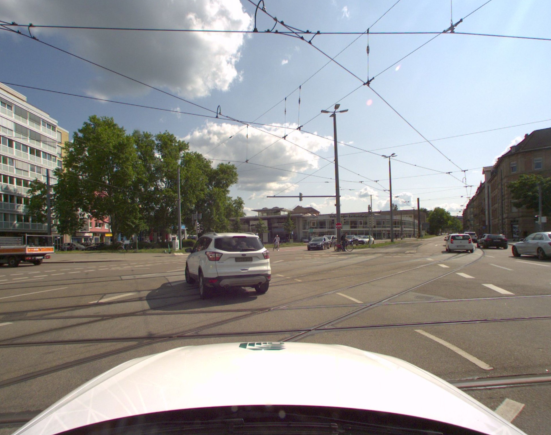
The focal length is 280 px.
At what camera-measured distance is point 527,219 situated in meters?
51.5

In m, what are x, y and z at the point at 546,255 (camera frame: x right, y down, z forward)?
(13.54, 1.91, 14.69)

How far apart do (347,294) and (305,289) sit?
127 centimetres

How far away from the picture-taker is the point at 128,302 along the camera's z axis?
20.9ft

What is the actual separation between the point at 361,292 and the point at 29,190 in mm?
53705

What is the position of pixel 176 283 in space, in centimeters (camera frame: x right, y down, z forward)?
(-341, 225, 914)

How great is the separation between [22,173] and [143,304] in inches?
1991

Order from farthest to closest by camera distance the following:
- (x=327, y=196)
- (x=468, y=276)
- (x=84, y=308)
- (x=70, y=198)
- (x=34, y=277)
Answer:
(x=70, y=198) > (x=327, y=196) > (x=34, y=277) > (x=468, y=276) > (x=84, y=308)

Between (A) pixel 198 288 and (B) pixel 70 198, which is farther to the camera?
(B) pixel 70 198

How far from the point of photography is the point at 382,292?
286 inches

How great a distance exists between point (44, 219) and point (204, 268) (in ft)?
142

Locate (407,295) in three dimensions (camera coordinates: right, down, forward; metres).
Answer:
(3.22, 1.90, 6.89)

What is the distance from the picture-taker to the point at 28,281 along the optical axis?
34.1 feet

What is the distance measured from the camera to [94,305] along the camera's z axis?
20.3 ft

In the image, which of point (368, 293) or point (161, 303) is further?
point (368, 293)

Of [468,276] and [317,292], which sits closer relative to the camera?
[317,292]

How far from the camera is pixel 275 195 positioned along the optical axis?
102 ft

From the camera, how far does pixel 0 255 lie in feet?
54.8

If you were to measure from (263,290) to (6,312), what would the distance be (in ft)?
19.2

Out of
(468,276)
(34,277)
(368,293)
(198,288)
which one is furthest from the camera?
(34,277)

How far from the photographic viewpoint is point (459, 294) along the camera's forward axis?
6.94 m

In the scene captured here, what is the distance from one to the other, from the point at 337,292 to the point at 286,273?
4.21 m

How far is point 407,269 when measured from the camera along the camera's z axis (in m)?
11.8
